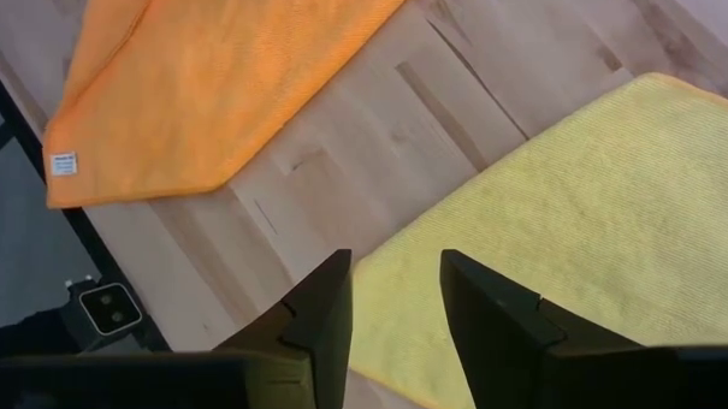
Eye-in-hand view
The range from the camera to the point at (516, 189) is 29.8 cm.
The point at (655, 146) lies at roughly 27.9 cm from the camera.
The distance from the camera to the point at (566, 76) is 29.5 cm.
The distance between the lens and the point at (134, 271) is 37.4 cm.
